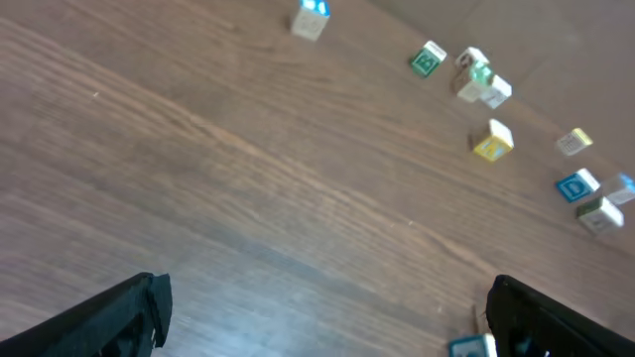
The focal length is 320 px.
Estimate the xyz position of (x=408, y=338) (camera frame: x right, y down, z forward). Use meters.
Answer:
(0.054, 0.097, 0.195)

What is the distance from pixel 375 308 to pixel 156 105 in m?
0.19

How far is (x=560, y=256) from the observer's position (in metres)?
0.33

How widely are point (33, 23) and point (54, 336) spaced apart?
8.97 inches

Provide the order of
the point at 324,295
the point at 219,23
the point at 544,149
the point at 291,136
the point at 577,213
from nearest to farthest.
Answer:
the point at 324,295 < the point at 291,136 < the point at 219,23 < the point at 577,213 < the point at 544,149

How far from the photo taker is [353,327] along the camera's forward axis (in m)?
0.18

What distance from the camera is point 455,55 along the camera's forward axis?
1.708 feet

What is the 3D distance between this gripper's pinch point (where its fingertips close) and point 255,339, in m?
0.08

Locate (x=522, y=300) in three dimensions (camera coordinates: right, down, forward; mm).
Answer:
(49, 29, 76)

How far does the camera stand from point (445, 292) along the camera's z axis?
23.0cm

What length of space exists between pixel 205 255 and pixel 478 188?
27.7cm

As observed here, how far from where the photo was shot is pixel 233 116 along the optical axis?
0.23 meters

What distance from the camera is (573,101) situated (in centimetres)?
53.4

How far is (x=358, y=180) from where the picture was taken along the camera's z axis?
0.26 metres

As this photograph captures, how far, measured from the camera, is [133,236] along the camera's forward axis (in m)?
0.16

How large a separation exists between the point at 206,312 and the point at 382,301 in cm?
10.6

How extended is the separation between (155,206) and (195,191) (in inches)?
0.92

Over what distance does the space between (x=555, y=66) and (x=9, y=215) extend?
25.74 inches

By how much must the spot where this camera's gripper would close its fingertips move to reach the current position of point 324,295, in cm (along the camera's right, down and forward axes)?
(0.4, 3.3, 9.2)

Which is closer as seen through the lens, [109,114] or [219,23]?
[109,114]

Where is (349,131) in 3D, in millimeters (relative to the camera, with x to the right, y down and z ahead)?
(27, -42, 285)

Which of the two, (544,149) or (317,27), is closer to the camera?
(317,27)

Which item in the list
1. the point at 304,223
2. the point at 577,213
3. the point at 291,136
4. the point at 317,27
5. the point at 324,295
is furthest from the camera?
the point at 577,213

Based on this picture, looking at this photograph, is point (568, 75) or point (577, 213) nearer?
point (577, 213)

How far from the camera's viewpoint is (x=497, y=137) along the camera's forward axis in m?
0.35

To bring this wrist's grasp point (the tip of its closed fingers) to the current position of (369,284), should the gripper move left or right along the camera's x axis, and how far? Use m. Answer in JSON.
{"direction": "right", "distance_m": 0.033}

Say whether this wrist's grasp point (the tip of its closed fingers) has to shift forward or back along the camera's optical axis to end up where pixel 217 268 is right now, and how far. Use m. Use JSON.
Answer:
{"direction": "forward", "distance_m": 0.073}
